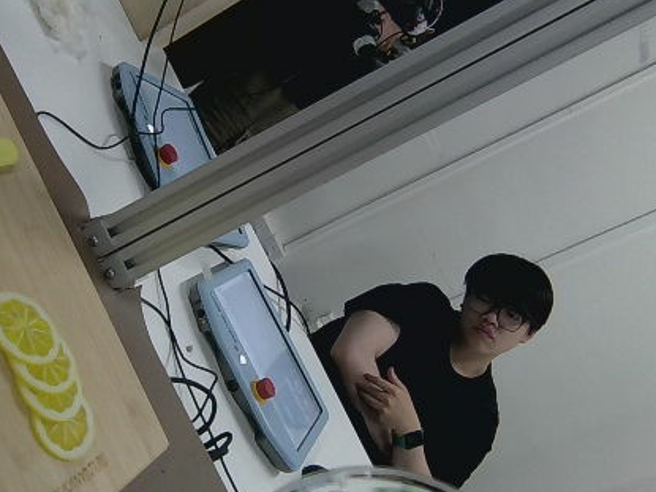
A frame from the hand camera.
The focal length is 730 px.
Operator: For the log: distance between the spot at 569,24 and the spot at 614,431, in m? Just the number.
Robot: 2.28
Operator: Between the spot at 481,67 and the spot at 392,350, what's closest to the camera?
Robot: spot at 481,67
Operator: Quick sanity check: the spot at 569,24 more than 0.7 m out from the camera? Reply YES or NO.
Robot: NO
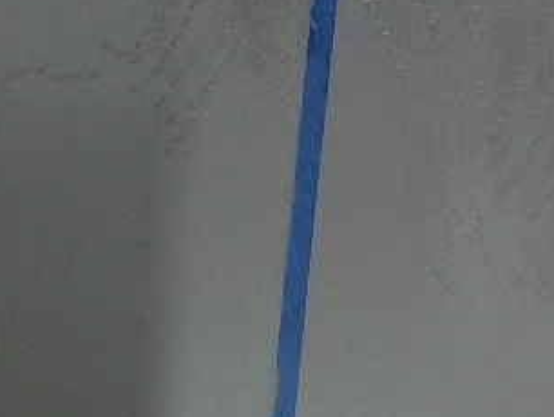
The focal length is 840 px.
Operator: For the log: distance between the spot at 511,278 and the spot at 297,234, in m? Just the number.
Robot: 0.09
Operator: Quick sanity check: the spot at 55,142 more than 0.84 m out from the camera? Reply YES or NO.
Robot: NO
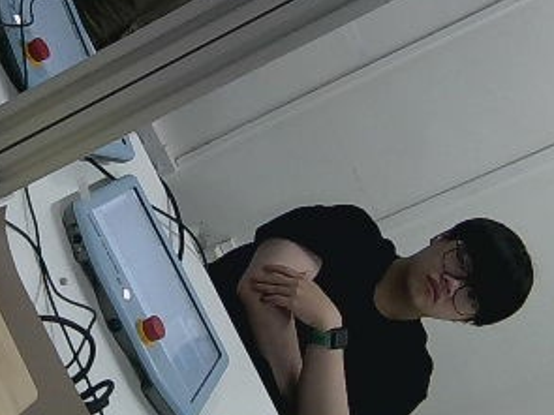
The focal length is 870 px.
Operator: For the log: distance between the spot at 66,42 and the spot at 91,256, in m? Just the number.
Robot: 0.34
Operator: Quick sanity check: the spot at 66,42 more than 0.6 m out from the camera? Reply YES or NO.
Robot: YES
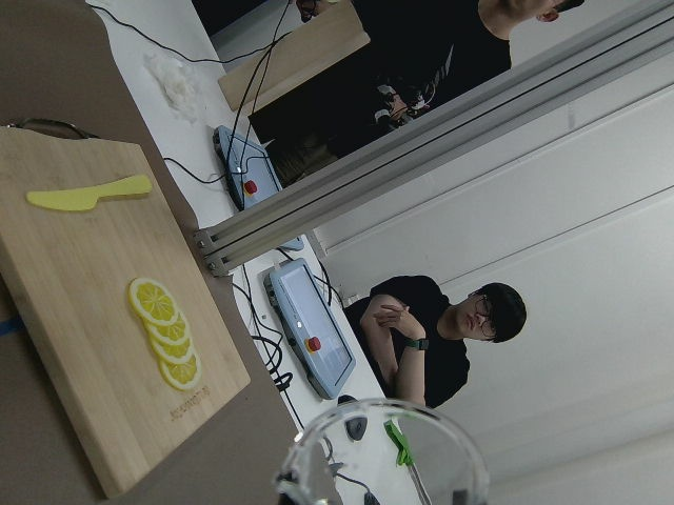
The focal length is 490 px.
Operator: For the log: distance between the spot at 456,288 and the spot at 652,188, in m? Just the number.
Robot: 1.00
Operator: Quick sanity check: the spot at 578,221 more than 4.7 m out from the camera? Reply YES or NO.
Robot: NO
